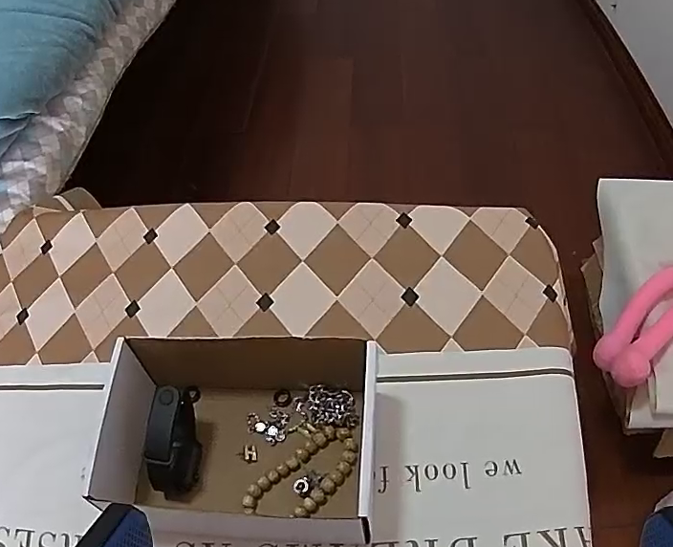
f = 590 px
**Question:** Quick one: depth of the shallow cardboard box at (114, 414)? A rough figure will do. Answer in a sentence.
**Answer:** I'd estimate 374 millimeters.

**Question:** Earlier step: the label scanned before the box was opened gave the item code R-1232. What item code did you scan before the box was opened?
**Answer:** The item code I scanned was R-1232.

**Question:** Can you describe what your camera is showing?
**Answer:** An open box holding a black wristband, a beaded bracelet and some small metal jewellery sits on a surface with a diamond-patterned cover, with a dark wooden floor beyond it.

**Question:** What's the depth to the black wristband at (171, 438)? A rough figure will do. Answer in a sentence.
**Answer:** I'd say 370 millimeters.

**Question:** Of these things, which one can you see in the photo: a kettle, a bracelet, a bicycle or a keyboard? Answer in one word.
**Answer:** Bracelet

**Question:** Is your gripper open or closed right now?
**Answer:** It looks open

